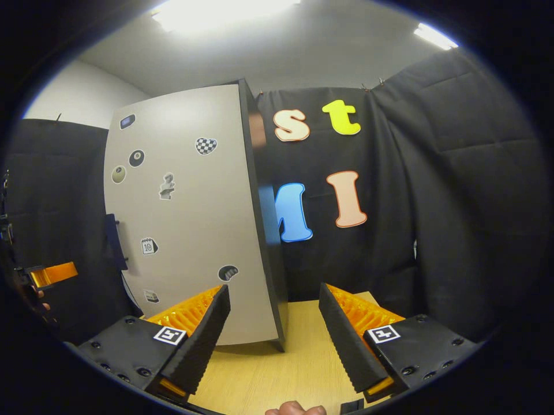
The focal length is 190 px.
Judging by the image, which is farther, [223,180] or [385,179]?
[385,179]

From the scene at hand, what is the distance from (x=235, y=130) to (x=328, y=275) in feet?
2.755

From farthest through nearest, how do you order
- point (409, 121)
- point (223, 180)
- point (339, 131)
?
point (339, 131), point (409, 121), point (223, 180)

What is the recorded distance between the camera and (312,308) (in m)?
0.659

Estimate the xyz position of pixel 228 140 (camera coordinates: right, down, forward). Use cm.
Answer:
(-9.9, -15.9, 35.2)

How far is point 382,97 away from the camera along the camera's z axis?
79.2cm

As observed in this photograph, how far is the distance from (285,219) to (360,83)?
1.210 meters

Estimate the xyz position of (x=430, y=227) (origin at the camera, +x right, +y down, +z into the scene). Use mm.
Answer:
(686, 94, 605)

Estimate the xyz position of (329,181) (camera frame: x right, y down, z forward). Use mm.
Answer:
(256, -144, 871)

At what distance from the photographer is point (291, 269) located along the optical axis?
855 mm

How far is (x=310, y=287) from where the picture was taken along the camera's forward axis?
0.853 meters

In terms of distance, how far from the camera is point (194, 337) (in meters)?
0.063

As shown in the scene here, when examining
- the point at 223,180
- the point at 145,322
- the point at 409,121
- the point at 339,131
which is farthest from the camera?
the point at 339,131

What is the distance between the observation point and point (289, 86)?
3.054ft

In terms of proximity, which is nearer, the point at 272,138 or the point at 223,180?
the point at 223,180

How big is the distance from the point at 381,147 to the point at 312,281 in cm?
88.0

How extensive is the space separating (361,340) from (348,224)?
849mm

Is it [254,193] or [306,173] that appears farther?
[306,173]

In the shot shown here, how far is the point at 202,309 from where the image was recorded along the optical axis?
9.9cm

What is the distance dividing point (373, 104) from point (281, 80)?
0.608 metres

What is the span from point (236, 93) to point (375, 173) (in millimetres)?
788

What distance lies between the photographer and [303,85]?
36.75 inches

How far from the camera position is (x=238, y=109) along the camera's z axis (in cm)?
35.4
